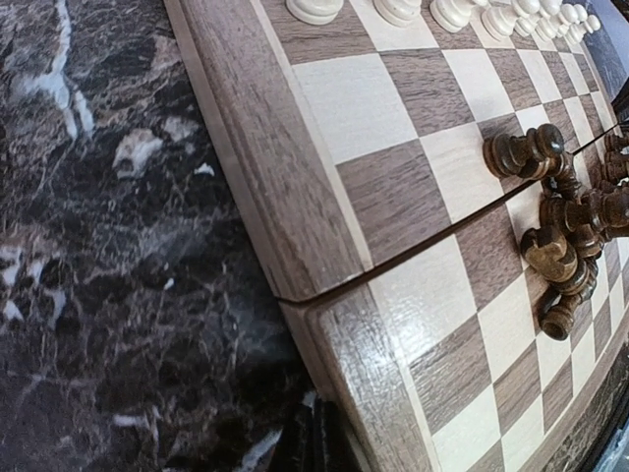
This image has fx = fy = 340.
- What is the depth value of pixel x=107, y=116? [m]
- 0.088 m.
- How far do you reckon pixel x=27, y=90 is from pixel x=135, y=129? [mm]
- 45 mm.
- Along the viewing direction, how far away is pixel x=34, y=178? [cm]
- 7.9 cm.
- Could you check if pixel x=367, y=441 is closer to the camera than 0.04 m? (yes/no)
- No.
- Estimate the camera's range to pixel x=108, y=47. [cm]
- 8.8 cm.
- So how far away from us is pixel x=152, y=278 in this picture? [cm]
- 9.0 cm.
